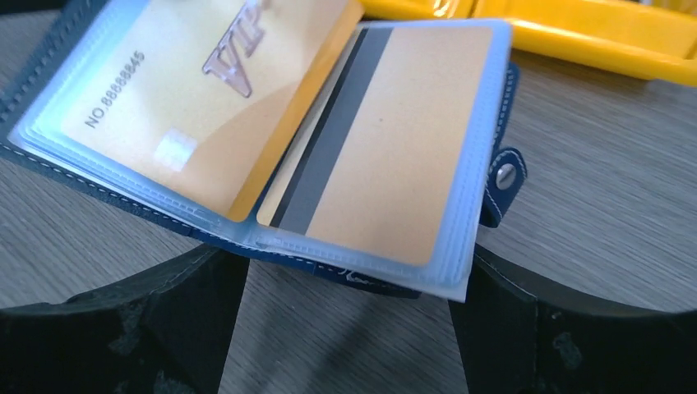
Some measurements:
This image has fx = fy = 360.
Which way is the tan credit card located at column 192, row 104 from the gripper, left or right?
left
What distance is the tan credit card located at column 192, row 104 from the camera at? I need it in inches. A rough figure will do. Number only.
4
